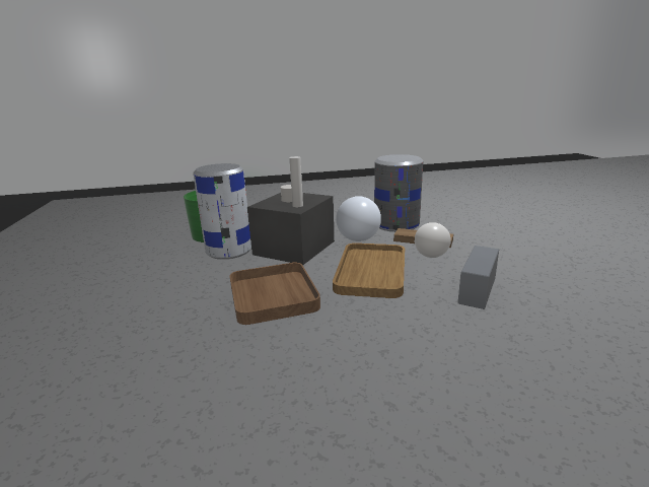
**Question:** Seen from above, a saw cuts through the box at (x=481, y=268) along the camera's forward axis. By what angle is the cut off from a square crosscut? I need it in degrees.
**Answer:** 61 deg

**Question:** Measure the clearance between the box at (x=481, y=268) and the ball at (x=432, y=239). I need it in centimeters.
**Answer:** 4.4 cm

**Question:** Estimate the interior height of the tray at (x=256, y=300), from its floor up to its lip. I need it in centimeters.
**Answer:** 1.3 cm

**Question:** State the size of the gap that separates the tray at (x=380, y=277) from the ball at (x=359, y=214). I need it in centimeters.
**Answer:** 1.3 cm

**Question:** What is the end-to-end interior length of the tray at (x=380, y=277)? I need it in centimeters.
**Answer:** 12.3 cm

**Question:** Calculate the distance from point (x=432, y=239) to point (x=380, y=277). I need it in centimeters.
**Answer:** 8.8 cm

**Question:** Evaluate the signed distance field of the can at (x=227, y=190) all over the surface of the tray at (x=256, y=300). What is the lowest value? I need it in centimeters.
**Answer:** 6.9 cm

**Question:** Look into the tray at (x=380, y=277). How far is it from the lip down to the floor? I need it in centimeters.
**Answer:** 0.8 cm

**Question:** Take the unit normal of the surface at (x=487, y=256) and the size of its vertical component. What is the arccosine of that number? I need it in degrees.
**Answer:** 0 deg

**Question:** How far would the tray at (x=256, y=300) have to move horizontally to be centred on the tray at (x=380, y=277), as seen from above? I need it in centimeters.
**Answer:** 13.0 cm

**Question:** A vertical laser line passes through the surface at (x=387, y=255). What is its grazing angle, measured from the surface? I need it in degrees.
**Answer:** 88 deg

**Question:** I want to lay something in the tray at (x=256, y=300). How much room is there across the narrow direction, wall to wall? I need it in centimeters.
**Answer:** 8.6 cm

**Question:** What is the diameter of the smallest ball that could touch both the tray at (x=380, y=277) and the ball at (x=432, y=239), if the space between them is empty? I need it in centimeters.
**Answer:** 1.4 cm

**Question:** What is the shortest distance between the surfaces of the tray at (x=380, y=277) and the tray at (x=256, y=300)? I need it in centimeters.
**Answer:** 2.3 cm

